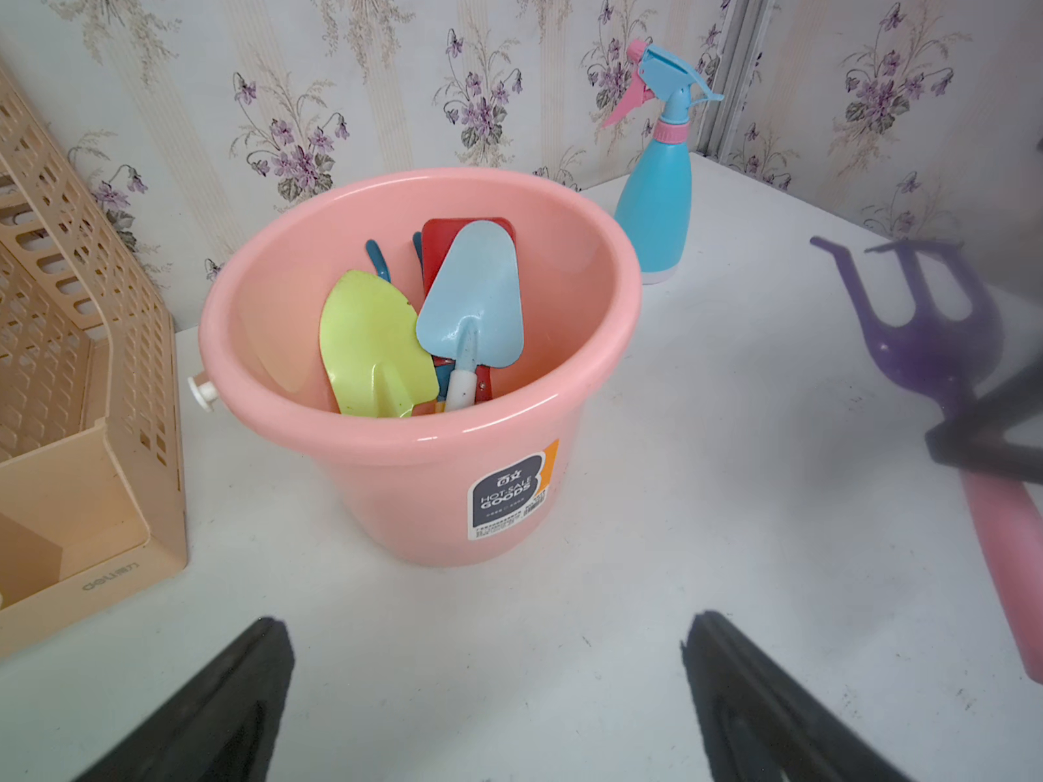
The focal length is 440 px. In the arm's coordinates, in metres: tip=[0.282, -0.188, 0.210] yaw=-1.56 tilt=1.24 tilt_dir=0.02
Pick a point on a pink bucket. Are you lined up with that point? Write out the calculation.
Pink bucket: at (448, 481)
Going straight down, the gripper lands at: (507, 757)
Gap right in the image ~ -0.021 m
Gap up in the image ~ 0.080 m
Image right, in the arm's axes = (cos(yaw), sin(yaw)) = (cos(-1.56), sin(-1.56)) = (0.011, -1.000)
Image up, in the arm's axes = (-sin(yaw), cos(yaw)) = (1.000, 0.011)
Move = gap right * image right + gap up * image up = -0.021 * (0.011, -1.000) + 0.080 * (1.000, 0.011) = (0.080, 0.022) m
New position = tip + move = (0.282, -0.188) + (0.080, 0.022) = (0.362, -0.166) m
Length of the move = sqrt(0.080**2 + 0.022**2) = 0.083 m
Lined up (within 0.02 m)? 0.083 >= 0.02, so no
